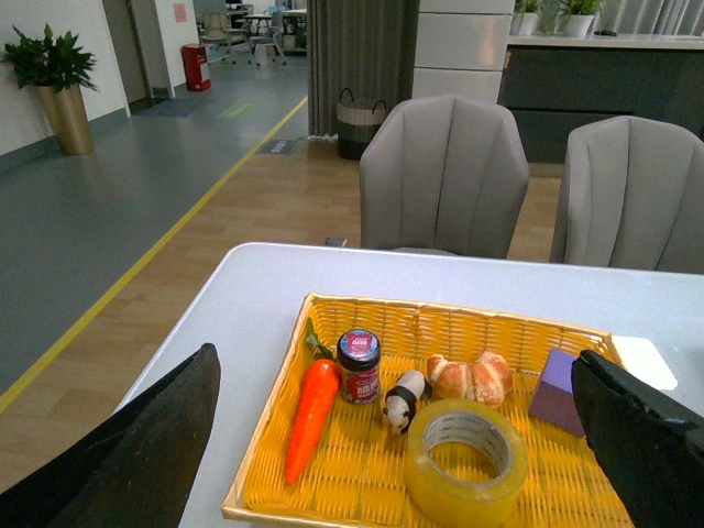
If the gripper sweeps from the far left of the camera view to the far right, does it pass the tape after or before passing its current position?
after
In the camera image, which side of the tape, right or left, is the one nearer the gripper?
left
